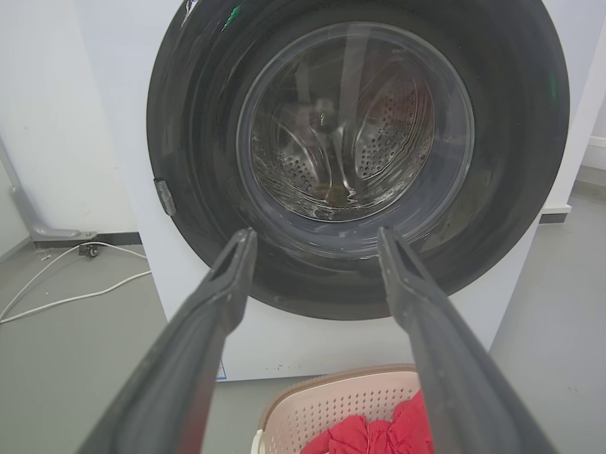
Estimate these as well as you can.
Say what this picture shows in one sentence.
The picture shows a gripper's two fingers in front of a white front-loading washing machine, with a basket of red fabric on the floor below.
Along the viewing direction, how far away is the point at (182, 104)?
About 34.6 centimetres.
So how far away from us is the point at (219, 91) in this picture?
35.0 centimetres from the camera.
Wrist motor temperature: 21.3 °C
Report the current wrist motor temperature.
The wrist motor temperature is 21.3 °C.
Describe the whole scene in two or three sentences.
A white front-loading washing machine with a large, dark-rimmed round door stands on a grey floor, and its metal drum is visible through the glass. Two dark gripper fingers reach in from the bottom of the view, with a light pink perforated basket holding red fabric between them. A white cable lies on the floor to the left, near a white wall.
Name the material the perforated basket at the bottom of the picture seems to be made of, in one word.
Plastic
I'm trying to tell which is farther from the camera, the point at (47, 351) or the spot near (164, 197).
The point at (47, 351), it's more distant.
What's the depth to the point at (131, 79)?
35.7 centimetres, roughly.
